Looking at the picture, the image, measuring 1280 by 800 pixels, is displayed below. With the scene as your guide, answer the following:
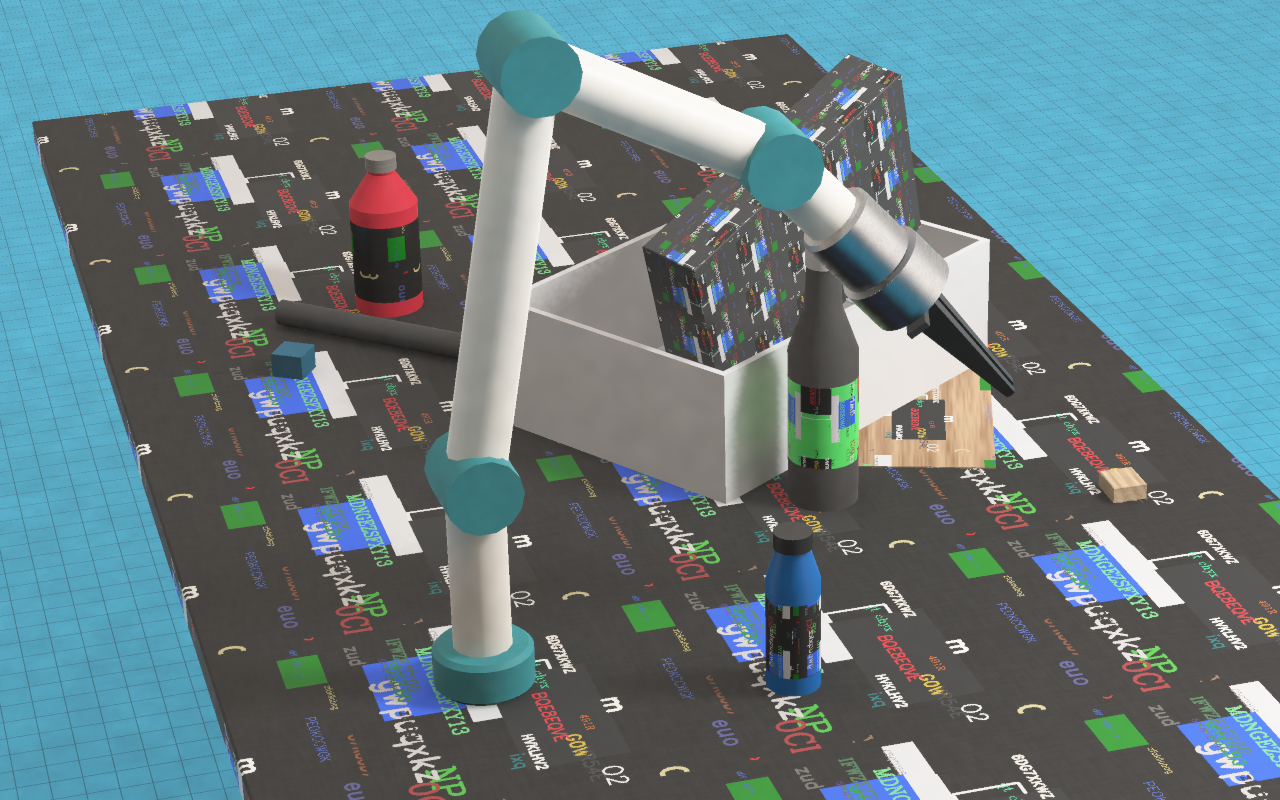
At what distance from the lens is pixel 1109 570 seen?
2.514 meters

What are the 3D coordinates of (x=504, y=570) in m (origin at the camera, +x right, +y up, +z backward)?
(-0.102, -0.128, -2.323)

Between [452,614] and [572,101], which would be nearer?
[572,101]

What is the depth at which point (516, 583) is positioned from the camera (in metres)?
2.519

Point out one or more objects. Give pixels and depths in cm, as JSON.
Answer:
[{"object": "bottle", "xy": [793, 613], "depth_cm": 231.6}]

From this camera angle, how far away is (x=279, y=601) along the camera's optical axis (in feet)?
8.206

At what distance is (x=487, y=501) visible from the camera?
2276mm

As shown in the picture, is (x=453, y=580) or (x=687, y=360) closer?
(x=453, y=580)

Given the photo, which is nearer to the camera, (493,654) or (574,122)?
(493,654)

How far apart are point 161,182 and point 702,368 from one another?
3.205 ft

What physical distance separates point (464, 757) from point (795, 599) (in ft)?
0.893

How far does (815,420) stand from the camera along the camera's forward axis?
2.585 m

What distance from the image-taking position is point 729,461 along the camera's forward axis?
2623mm

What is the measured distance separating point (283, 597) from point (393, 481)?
218 mm

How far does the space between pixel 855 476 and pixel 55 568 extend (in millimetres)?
2040

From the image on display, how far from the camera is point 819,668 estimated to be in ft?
7.712

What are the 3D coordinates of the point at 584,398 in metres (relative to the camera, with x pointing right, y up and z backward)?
(-0.049, 0.001, -2.710)

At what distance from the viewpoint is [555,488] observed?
8.768 feet
